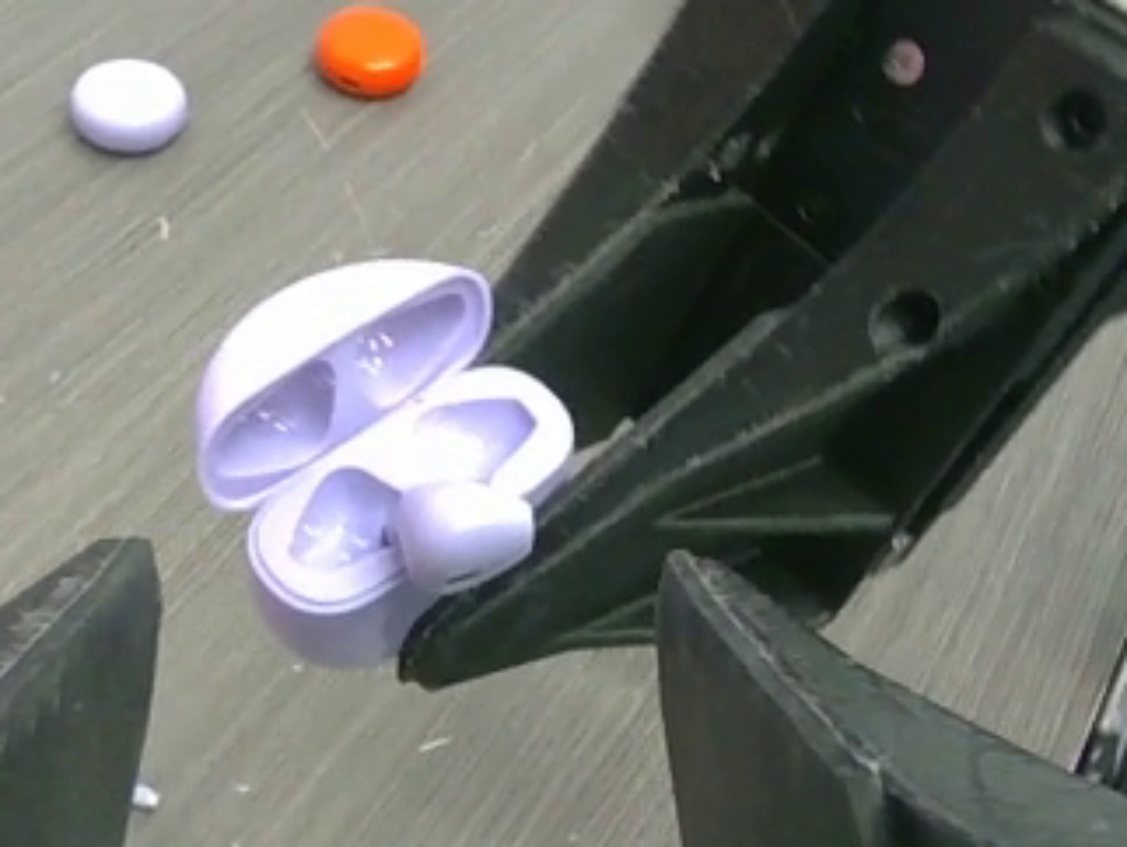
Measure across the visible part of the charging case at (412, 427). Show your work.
True span ≈ 4.2 cm
Endpoints: (249, 527), (509, 369)
Span in pixels = √((509 − 249)² + (527 − 369)²) = 304 px
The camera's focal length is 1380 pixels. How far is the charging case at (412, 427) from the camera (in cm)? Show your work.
Distance from the camera = focal length × true span / span in pixels = 1380 × 4.2 / 304 = 19.1 cm
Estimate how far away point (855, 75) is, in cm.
20.6
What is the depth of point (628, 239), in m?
0.201
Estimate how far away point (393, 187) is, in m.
0.595
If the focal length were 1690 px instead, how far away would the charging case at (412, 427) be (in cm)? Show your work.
Distance from the camera = focal length × true span / span in pixels = 1690 × 4.2 / 304 = 23.3 cm
